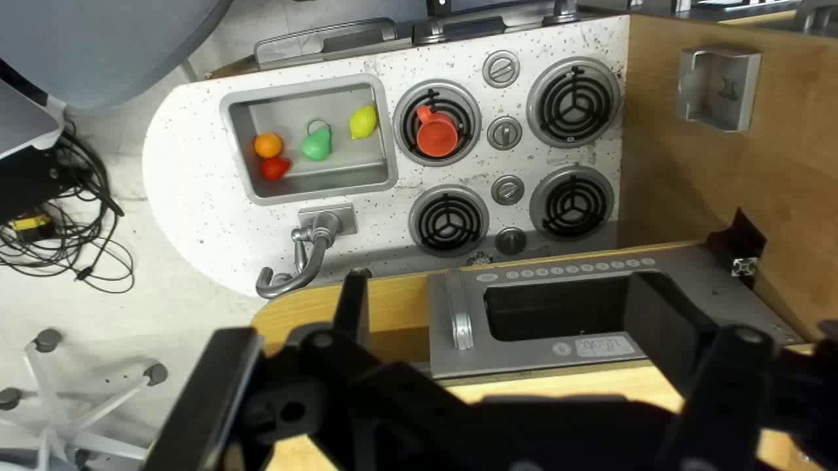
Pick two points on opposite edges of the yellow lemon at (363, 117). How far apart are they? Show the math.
True size ≈ 4.9 cm
Opposite edges: (363, 106), (363, 139)
Apparent size = 139 - 106 = 33 px
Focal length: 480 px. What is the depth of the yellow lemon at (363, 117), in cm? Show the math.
Depth = focal length · true size / apparent size = 480 · 4.9 / 33 = 71.3 cm
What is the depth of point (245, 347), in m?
0.108
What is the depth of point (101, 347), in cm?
164.3
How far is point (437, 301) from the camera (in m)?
0.502
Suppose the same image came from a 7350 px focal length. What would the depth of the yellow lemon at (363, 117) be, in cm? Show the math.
Depth = focal length · true size / apparent size = 7350 · 4.9 / 33 = 1091.4 cm
